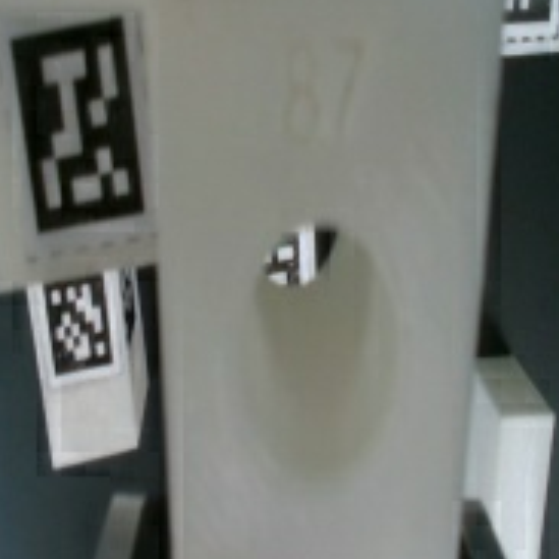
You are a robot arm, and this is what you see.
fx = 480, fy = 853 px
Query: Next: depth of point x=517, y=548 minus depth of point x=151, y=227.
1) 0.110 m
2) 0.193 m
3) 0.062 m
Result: 1)
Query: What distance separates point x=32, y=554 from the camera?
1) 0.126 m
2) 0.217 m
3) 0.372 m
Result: 2)
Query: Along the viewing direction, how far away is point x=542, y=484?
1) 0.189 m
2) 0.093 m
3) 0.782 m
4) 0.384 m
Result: 1)
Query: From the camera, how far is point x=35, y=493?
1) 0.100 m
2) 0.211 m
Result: 2)
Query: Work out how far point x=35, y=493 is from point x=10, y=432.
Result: 0.019 m
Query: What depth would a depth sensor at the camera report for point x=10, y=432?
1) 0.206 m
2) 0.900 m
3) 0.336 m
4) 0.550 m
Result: 1)
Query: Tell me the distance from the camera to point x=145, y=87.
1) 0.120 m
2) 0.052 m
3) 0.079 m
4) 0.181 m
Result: 3)
